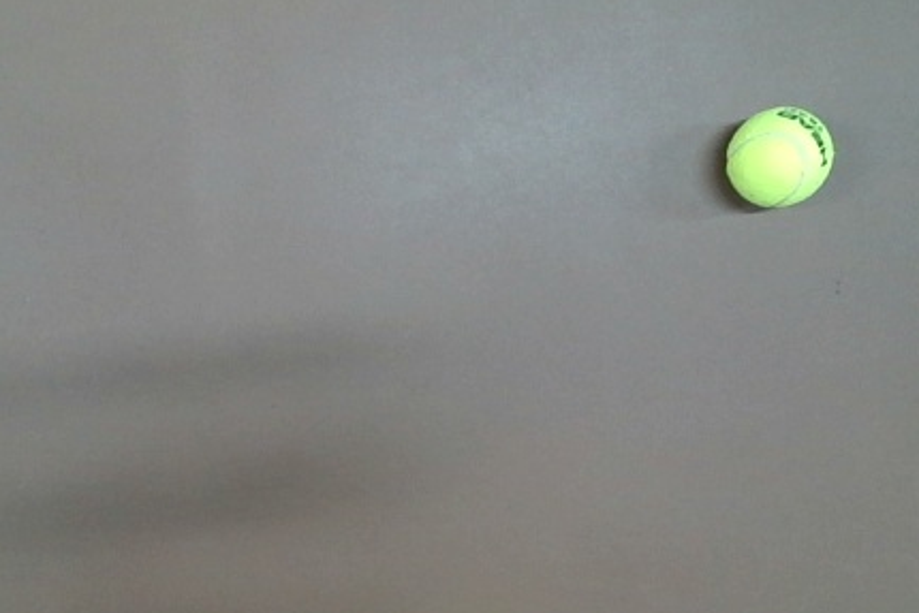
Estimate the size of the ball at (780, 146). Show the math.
Actual size: about 6.5 cm
Edges: (780, 107), (780, 206)
Size in the image = 206 - 107 = 99 px
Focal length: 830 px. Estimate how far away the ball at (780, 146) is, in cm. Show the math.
Depth = focal length * actual size / size in the image = 830 * 6.5 / 99 = 54.5 cm
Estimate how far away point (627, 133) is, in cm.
59.3
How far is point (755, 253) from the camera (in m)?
0.608
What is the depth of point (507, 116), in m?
0.592
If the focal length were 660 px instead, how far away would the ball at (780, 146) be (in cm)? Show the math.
Depth = focal length * actual size / size in the image = 660 * 6.5 / 99 = 43.3 cm
